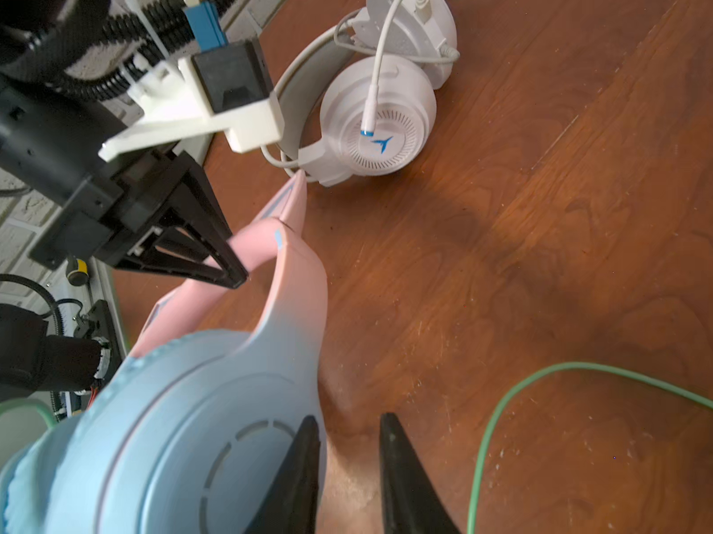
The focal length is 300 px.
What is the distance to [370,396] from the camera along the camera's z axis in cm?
24.3

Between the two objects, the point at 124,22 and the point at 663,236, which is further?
the point at 663,236

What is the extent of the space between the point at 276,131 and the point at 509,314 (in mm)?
193

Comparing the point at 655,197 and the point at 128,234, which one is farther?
the point at 655,197

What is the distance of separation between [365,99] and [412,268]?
131mm

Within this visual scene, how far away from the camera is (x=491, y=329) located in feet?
0.723

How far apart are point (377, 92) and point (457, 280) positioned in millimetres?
143

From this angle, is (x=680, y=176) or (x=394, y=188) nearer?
(x=680, y=176)

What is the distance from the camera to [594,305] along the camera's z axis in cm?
19.9

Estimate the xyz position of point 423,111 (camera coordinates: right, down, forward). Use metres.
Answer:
(0.052, -0.114, 0.234)

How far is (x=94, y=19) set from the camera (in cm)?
12.4

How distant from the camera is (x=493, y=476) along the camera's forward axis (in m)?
0.195

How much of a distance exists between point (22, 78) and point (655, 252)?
1.161 ft

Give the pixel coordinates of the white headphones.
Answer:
(379, 125)

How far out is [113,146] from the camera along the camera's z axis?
148mm

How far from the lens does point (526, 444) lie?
19.3 centimetres

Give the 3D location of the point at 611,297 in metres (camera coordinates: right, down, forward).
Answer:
(0.162, 0.018, 0.197)

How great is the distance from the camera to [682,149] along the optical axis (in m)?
0.204
